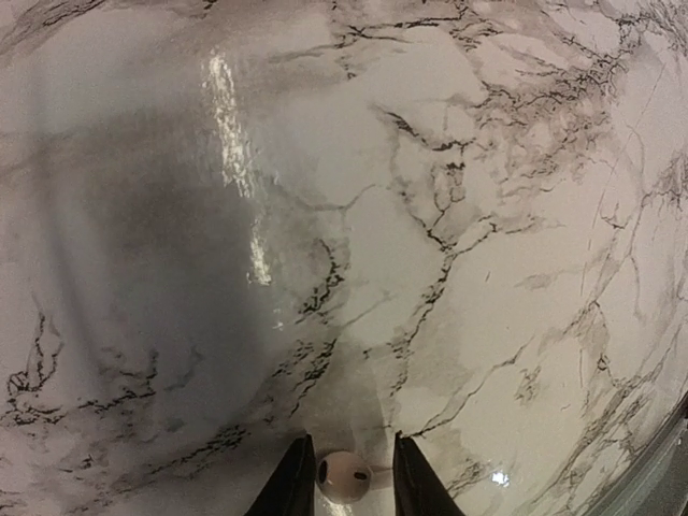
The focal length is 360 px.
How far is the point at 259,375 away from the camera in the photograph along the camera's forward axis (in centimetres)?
8.9

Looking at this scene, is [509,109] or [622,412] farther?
[622,412]

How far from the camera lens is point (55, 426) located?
0.228 feet

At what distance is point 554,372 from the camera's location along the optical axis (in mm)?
133

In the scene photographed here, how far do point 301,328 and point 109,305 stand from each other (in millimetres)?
50

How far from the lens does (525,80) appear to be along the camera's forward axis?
113 mm

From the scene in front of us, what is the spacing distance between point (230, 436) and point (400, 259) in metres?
0.068

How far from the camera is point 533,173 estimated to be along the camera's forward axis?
0.117m

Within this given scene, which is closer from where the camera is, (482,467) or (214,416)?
(214,416)

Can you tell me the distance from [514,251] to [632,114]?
12.8 centimetres

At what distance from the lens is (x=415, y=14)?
0.310 ft

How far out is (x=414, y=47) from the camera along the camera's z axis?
0.313ft

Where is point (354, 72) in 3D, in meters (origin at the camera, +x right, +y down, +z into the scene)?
(0.001, -0.053, 0.090)

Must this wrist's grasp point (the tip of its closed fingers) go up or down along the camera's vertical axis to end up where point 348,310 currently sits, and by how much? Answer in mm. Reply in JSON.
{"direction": "up", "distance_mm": 41}

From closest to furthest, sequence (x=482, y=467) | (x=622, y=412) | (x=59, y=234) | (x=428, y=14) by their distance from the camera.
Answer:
1. (x=59, y=234)
2. (x=428, y=14)
3. (x=482, y=467)
4. (x=622, y=412)

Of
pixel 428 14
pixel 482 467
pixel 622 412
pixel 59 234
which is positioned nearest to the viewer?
pixel 59 234

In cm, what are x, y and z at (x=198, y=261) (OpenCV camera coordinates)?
(-3.6, -0.1, 8.1)

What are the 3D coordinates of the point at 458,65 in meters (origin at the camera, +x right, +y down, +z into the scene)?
(0.035, -0.065, 0.102)

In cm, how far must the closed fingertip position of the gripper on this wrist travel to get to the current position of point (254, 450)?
2.8

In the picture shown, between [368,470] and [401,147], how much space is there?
9.5 cm

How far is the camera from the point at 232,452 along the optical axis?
3.48 inches

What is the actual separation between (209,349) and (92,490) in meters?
0.061

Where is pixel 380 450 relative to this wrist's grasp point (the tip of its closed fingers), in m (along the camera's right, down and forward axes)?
(0.008, 0.006, 0.012)

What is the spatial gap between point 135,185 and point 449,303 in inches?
3.66

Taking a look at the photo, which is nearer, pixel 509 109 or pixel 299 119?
pixel 299 119

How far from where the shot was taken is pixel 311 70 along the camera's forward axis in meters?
0.086

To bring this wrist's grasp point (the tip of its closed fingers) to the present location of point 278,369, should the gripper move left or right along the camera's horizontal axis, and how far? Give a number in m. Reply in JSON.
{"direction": "left", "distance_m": 0.020}
